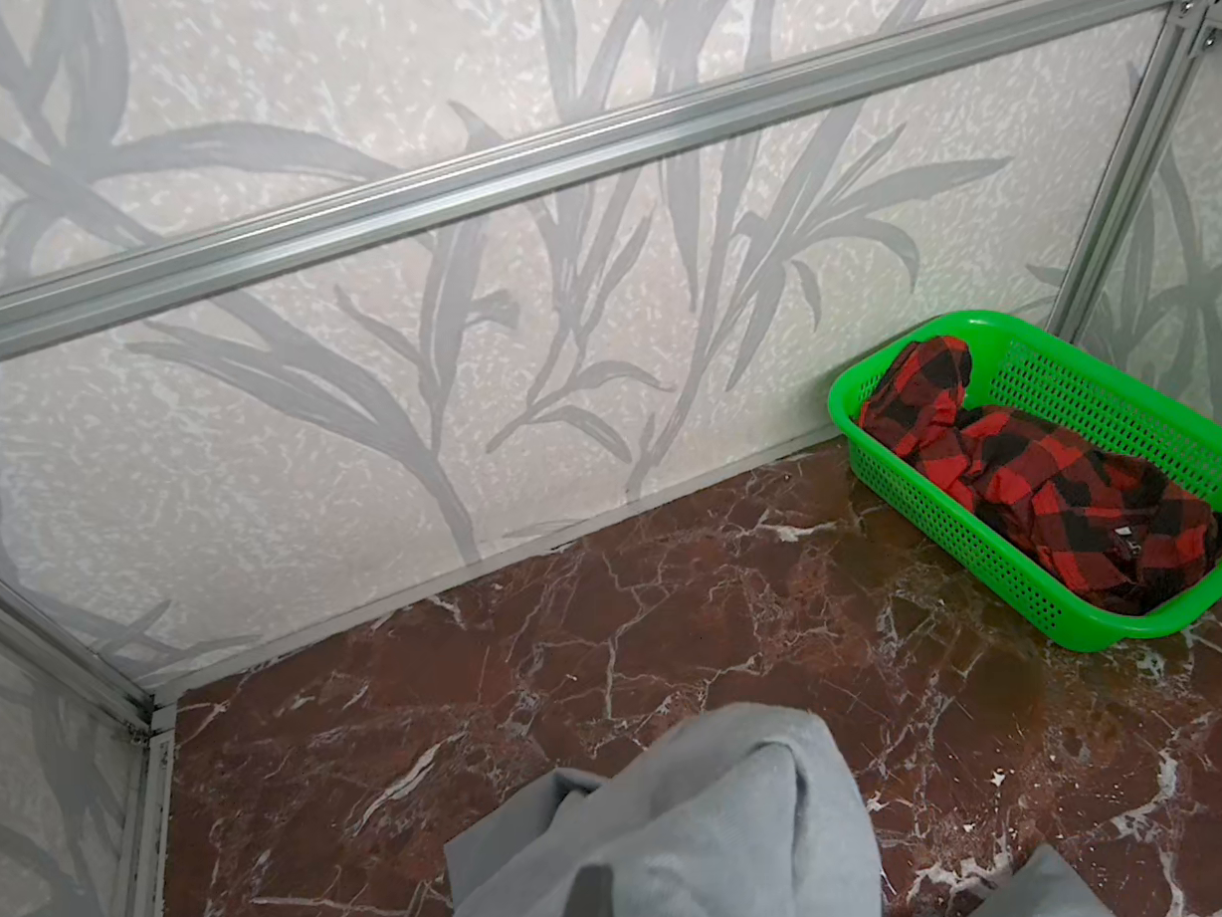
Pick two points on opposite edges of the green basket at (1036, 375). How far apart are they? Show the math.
Real size ~ 26.1 cm
Opposite edges: (970, 569), (1131, 378)
Size in the image = sqrt((1131 - 970)**2 + (569 - 378)**2) = 250 px
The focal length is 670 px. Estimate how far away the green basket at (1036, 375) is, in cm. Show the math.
Distance from the camera = focal length * real size / size in the image = 670 * 26.1 / 250 = 69.9 cm
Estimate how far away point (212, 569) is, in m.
0.672
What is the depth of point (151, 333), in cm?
51.2
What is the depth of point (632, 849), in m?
0.094
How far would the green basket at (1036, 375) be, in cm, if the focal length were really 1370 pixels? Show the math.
Distance from the camera = focal length * real size / size in the image = 1370 * 26.1 / 250 = 143.0 cm
